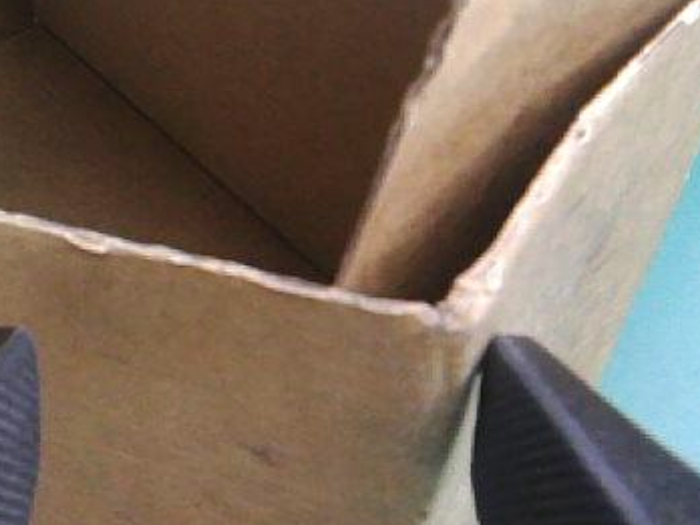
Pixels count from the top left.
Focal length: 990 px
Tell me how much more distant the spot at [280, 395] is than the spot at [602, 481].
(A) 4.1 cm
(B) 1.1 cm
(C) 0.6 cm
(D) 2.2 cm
A
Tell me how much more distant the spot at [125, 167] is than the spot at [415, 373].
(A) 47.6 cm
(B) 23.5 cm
B
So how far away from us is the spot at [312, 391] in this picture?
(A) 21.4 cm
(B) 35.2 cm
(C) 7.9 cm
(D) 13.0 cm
D
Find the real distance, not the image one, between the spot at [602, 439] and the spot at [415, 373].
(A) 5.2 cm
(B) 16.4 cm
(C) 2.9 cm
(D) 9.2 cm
C
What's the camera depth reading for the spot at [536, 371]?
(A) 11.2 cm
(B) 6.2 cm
A
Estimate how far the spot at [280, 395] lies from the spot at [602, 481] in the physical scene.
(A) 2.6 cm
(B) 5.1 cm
B
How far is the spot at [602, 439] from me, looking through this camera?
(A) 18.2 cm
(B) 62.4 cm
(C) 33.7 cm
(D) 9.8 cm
D
